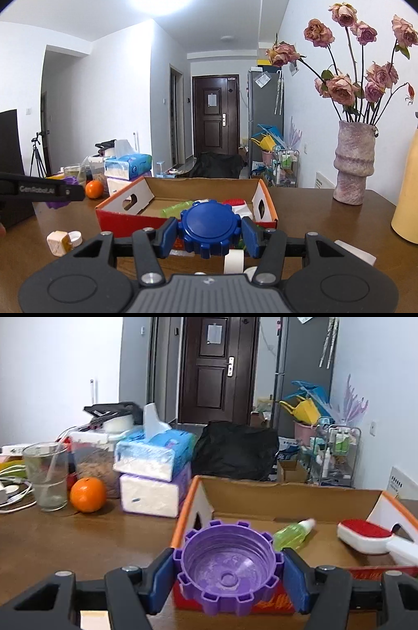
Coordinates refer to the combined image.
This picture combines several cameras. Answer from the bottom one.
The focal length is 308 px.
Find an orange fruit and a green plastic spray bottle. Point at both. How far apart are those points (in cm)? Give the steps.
Orange fruit: pixel (88, 494), depth ≈ 47.5 cm
Green plastic spray bottle: pixel (293, 534), depth ≈ 42.1 cm
Offset across the image ≈ 33.0 cm
Depth offset = 47.5 − 42.1 = 5.4 cm
Total distance = √(offset across the image² + depth offset²) = √(33.0² + 5.4²) = 33.4 cm
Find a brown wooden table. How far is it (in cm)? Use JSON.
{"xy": [39, 555], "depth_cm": 36.2}
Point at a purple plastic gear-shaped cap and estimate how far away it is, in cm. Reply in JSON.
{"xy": [229, 567], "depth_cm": 14.4}
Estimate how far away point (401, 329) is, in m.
1.39
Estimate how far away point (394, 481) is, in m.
1.47
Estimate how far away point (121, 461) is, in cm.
48.2
